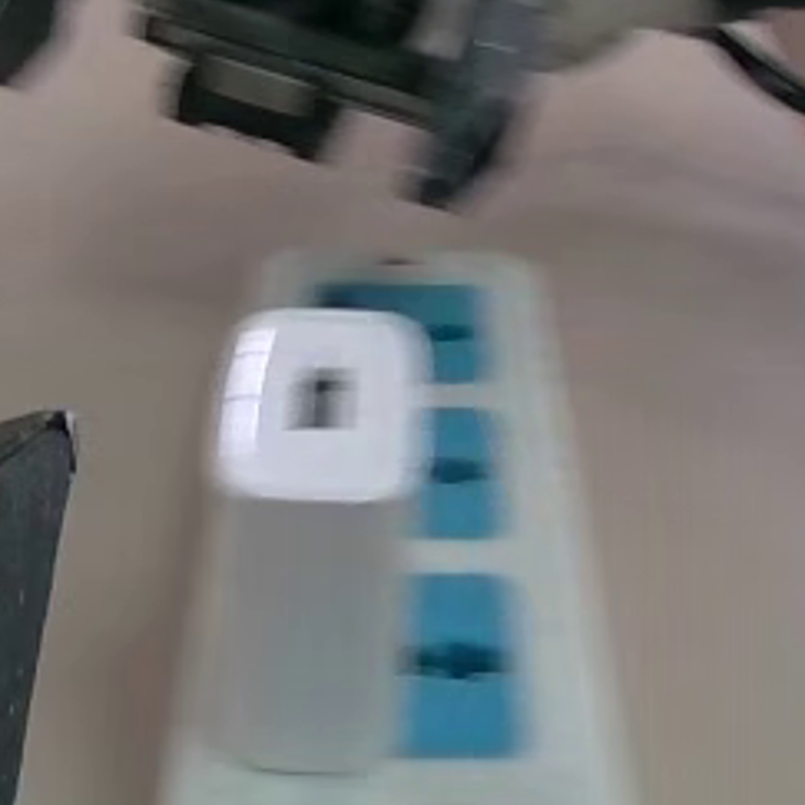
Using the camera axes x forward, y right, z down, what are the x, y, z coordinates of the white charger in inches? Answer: (5.9, -0.2, 0.3)
